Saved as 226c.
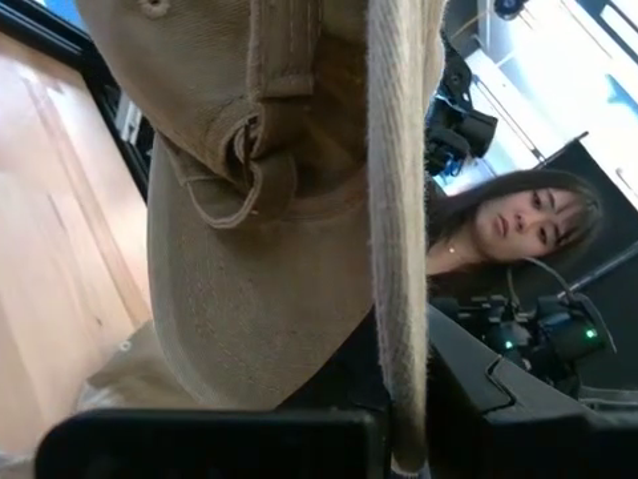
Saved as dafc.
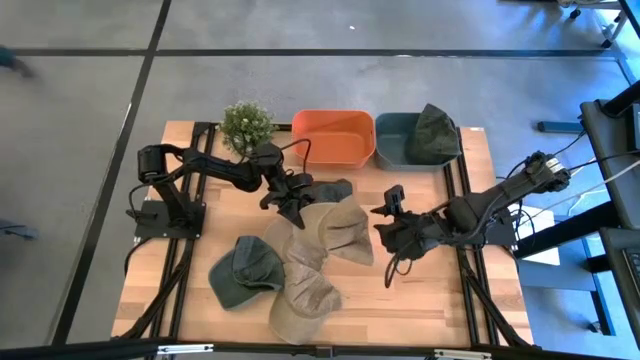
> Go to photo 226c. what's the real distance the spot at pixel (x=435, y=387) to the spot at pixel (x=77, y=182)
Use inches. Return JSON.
{"estimate_in": 17.3}
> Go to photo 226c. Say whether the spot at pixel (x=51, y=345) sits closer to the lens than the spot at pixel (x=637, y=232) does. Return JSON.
{"estimate": true}
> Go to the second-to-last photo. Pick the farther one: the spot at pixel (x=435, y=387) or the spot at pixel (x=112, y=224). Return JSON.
{"estimate": "spot at pixel (x=112, y=224)"}
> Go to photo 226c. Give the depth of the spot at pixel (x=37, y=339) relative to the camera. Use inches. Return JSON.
{"estimate_in": 11.6}
